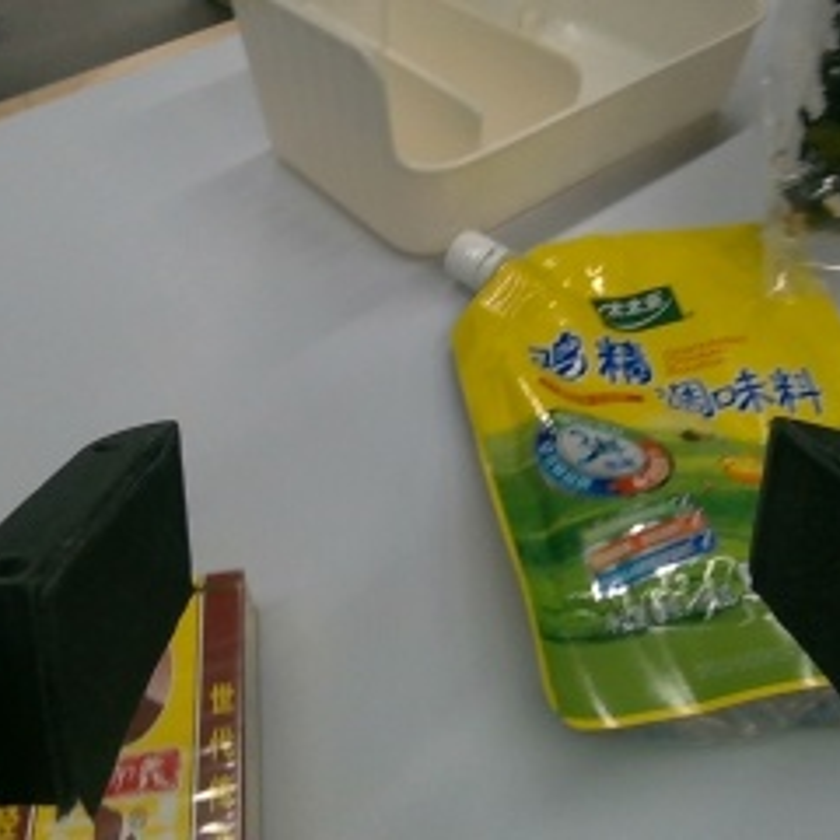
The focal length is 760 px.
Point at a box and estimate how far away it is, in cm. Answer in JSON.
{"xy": [446, 106], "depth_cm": 29.5}
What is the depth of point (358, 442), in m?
0.261
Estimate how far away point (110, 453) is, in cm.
8.8
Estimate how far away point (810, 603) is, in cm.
8.6
